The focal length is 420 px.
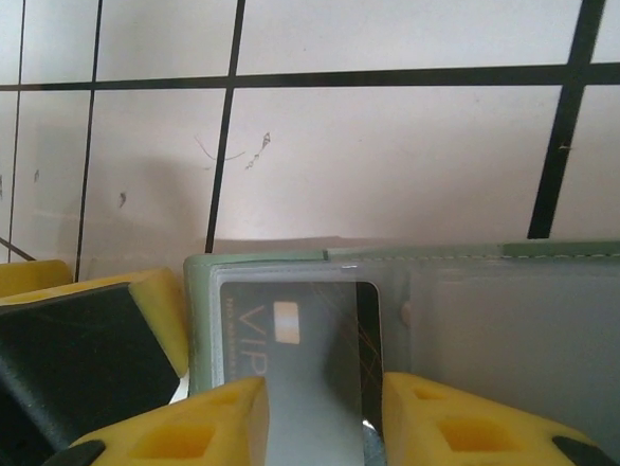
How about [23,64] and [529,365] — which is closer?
[529,365]

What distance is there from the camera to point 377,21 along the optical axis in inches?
4.15

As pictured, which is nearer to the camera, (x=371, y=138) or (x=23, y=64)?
(x=371, y=138)

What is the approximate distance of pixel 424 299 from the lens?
9.5 cm

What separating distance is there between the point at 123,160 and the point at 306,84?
10.2cm

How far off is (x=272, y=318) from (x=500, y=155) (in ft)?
0.235

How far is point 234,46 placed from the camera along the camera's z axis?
0.454 ft

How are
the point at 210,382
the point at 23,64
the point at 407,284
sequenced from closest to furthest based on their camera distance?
the point at 407,284
the point at 210,382
the point at 23,64

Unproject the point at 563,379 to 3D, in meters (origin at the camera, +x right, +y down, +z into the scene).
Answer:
(0.048, 0.028, 0.078)

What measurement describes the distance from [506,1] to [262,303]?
9.3 centimetres

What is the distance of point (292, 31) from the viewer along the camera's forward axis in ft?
0.403

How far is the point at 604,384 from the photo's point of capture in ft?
0.242

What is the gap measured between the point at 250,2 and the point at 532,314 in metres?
0.121

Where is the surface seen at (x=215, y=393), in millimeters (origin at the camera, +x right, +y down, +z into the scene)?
(-18, 31, 81)

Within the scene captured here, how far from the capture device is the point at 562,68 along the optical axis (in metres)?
0.080

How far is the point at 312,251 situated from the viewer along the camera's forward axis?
11.4 centimetres

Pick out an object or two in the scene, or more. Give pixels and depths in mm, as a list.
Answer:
- holder [506,334]: 84 mm
- dark credit card [294,334]: 114 mm

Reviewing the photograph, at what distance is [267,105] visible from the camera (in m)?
0.129
